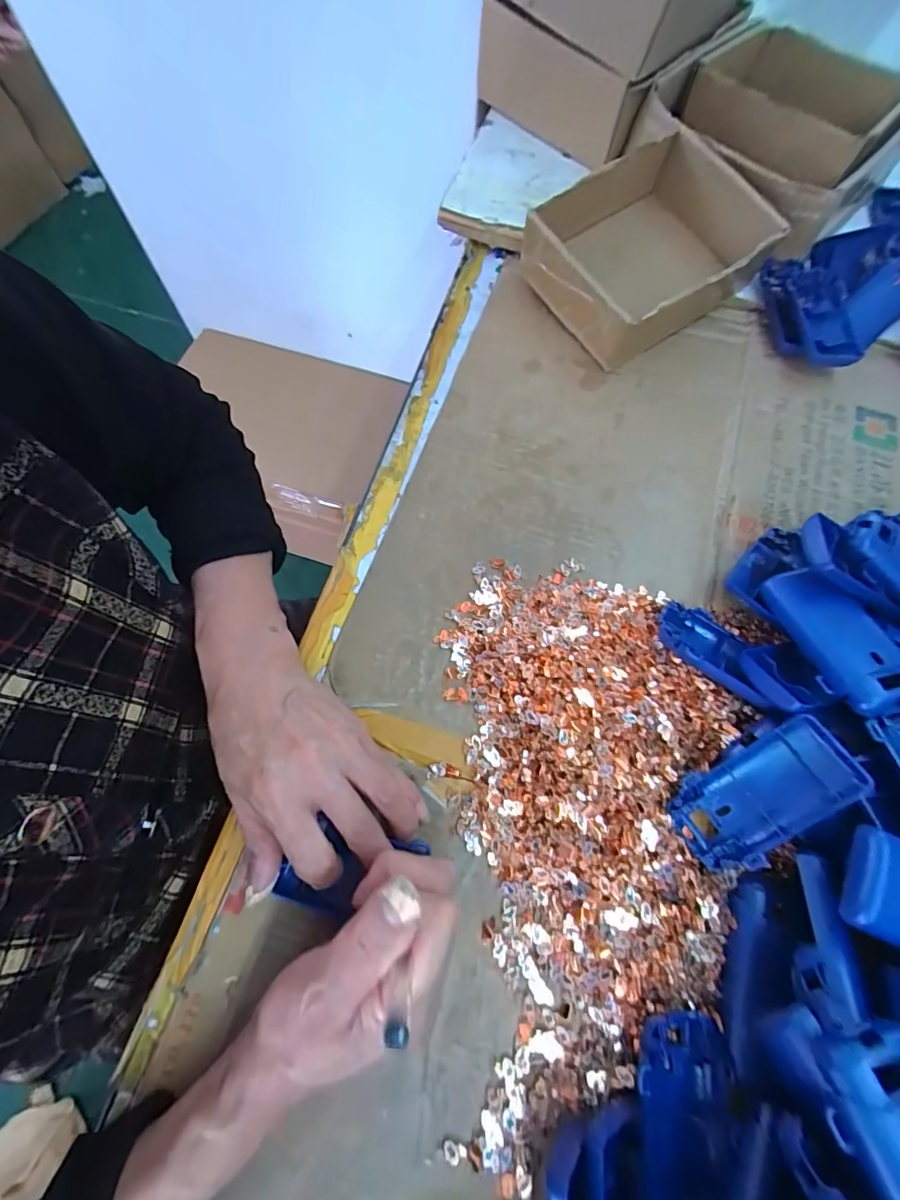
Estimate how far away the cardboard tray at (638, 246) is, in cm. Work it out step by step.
Opposite edges: (549, 310), (744, 179)
True size ≈ 20.4 cm
Apparent size = √((744 − 549)² + (310 − 179)²) = 235 px
Focal length ≈ 480 px
Distance from the camera = focal length × true size ÷ apparent size = 480 × 20.4 ÷ 235 = 41.7 cm
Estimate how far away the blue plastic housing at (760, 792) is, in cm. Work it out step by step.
Opposite edges: (686, 841), (845, 749)
True size ≈ 10.2 cm
Apparent size = √((845 − 686)² + (841 − 749)²) = 184 px
Distance from the camera = focal length × true size ÷ apparent size = 480 × 10.2 ÷ 184 = 26.6 cm
